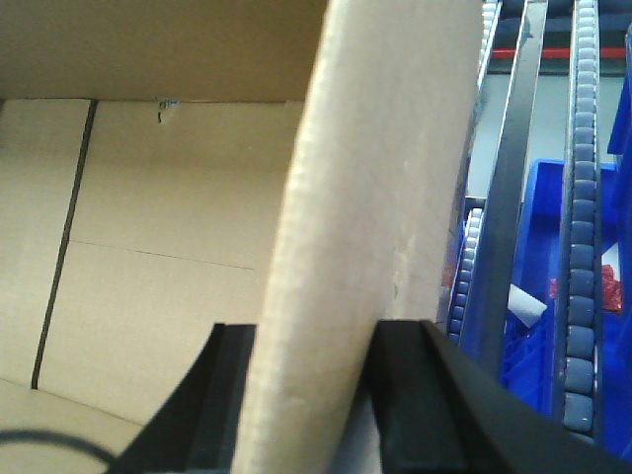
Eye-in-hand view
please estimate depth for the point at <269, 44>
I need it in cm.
28.3 centimeters

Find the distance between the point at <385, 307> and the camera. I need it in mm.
118 millimeters

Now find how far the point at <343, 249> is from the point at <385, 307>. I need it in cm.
4.0 centimeters

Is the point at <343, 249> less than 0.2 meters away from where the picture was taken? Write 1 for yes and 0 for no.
1

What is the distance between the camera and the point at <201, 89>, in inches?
14.5 inches

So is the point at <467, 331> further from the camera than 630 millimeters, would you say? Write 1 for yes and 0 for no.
0

